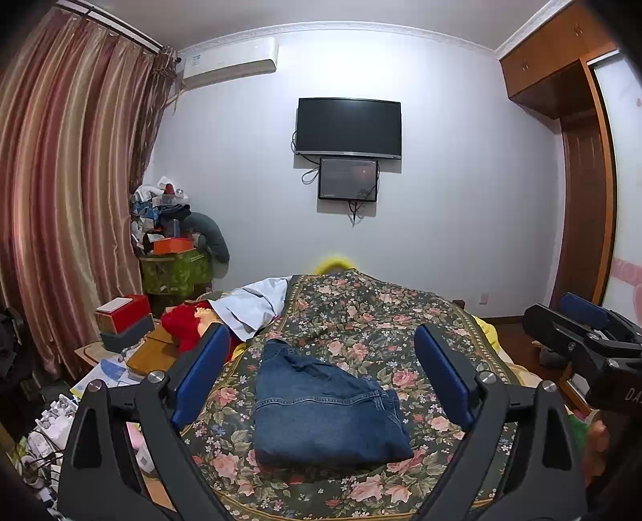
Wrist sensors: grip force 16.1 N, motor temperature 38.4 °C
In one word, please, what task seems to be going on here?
Folding
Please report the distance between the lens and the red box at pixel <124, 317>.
Approximately 842 millimetres.
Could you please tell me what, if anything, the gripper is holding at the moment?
Nothing
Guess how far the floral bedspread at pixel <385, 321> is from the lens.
Approximately 789 millimetres.
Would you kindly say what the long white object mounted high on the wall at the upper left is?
An air conditioner
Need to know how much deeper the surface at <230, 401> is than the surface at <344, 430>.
Approximately 91 millimetres.
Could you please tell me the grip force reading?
The grip force reading is 16.1 N.
